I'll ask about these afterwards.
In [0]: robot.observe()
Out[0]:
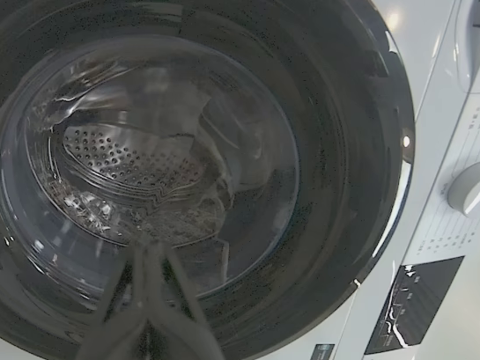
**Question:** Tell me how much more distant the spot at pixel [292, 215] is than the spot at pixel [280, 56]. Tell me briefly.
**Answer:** The spot at pixel [292, 215] is farther by 8.4 cm.

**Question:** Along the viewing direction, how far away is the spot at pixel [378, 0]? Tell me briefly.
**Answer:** Somewhere near 35.9 cm.

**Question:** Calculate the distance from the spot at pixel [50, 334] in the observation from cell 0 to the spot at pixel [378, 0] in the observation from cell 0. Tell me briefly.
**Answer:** About 46.2 cm apart.

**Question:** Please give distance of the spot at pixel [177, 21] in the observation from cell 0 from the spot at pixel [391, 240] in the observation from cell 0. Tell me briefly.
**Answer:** 31.7 cm or so.

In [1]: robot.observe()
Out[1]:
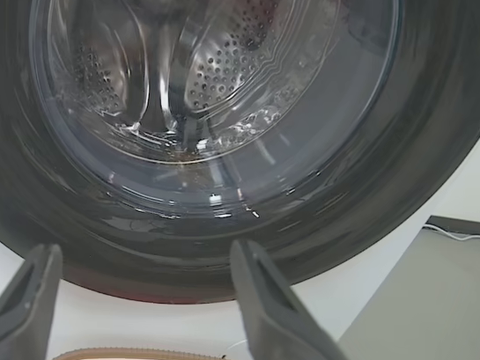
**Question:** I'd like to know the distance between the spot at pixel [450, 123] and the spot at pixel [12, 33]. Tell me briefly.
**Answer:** Best guess: 37.4 cm.

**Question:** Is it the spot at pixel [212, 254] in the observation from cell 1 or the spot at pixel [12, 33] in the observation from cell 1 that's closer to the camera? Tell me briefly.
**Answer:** The closer one is the spot at pixel [12, 33] in the observation from cell 1.

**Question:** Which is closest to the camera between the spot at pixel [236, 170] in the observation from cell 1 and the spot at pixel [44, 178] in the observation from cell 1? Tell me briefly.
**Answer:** The spot at pixel [44, 178] in the observation from cell 1.

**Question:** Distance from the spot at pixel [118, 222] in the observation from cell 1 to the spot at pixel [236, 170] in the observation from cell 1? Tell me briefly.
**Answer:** About 13.4 cm apart.

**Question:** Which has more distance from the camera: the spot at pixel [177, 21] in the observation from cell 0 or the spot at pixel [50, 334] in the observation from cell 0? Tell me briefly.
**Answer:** The spot at pixel [50, 334] in the observation from cell 0, I'd say.

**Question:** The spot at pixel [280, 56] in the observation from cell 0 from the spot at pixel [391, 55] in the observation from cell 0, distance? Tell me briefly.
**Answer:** 8.5 cm

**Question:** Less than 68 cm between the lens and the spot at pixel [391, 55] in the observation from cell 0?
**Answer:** Yes

